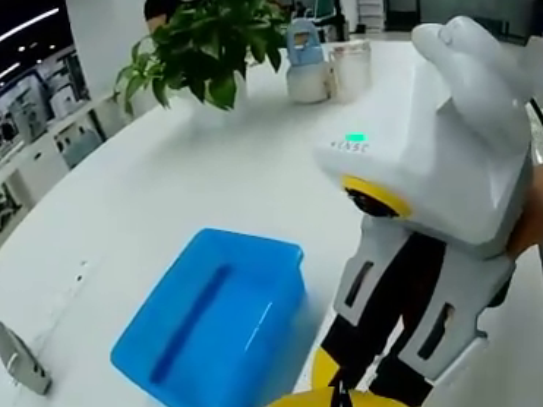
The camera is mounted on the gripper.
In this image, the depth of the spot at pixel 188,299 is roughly 0.30 metres.
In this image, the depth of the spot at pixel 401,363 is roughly 0.12 metres.
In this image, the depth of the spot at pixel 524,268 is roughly 0.23 metres.
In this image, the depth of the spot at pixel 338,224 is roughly 0.35 metres.
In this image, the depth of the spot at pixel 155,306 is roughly 0.26 metres.
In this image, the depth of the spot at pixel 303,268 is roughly 0.31 metres.
